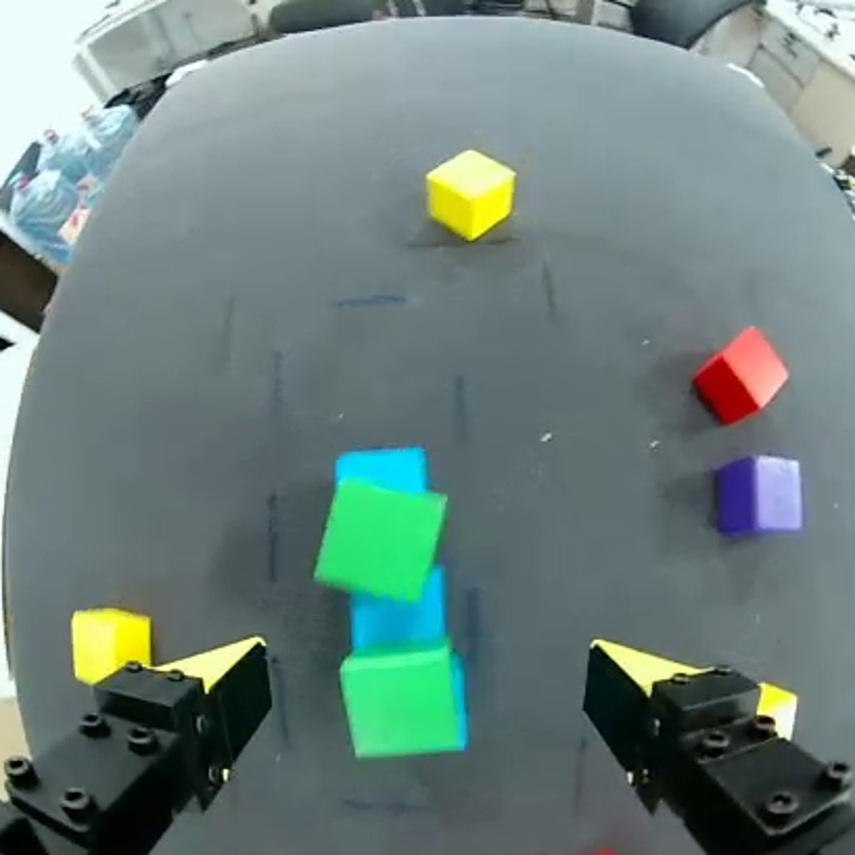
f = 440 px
Question: What distance is there between the red cube at [743, 377] and the yellow cube at [473, 185]? Tell me briefly.
Answer: Approximately 14.9 cm.

Question: would the green cube at [379, 540] be more than 7 cm across
Answer: No

Question: Give me the depth of the red cube at [743, 377]. Tell me briefly.
Answer: 14.9 cm, roughly.

Question: Which has more distance from the camera: the purple cube at [755, 486] or the yellow cube at [473, 185]? Tell me briefly.
Answer: The yellow cube.

Question: The green cube at [379, 540] is how far from the camera? Tell me briefly.
Answer: 12.0 cm.

